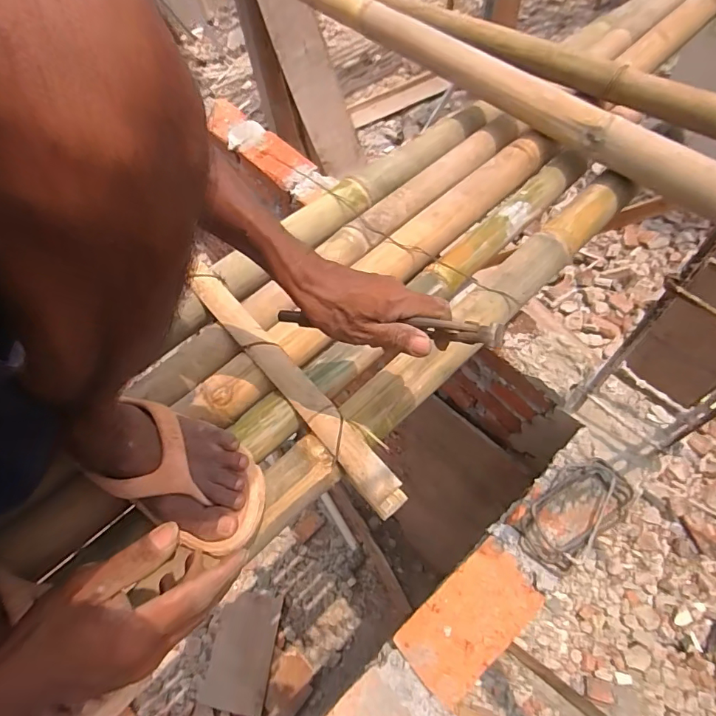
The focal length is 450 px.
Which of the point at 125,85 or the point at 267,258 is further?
the point at 267,258

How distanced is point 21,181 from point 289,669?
2345 mm

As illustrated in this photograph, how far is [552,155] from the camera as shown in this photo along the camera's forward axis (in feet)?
2.382

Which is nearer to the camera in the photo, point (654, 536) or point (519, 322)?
point (519, 322)

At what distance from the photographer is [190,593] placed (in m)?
0.311

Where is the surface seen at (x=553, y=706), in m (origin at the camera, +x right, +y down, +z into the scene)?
(0.818, 1.459, 1.899)

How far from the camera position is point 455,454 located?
96.8cm

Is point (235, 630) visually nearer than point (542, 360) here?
No

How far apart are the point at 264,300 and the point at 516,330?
0.347 m

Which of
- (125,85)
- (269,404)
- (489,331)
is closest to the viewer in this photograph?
(125,85)

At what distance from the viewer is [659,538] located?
217.2cm

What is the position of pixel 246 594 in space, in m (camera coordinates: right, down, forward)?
(-0.536, 1.141, 2.186)

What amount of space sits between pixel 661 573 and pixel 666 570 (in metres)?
0.030

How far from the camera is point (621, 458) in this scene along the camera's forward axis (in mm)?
543

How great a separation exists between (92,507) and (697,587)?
2.581 m

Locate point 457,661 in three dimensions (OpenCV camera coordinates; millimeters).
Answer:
(100, 306, 457)

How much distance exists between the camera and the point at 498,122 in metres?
0.779

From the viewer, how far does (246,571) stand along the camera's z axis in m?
2.251

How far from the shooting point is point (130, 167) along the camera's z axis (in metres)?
0.153

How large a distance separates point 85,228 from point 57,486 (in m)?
0.444

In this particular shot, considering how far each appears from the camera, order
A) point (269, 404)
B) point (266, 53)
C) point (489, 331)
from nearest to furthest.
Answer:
point (489, 331) < point (269, 404) < point (266, 53)

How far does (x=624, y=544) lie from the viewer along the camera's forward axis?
7.145 ft

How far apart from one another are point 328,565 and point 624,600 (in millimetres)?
1373
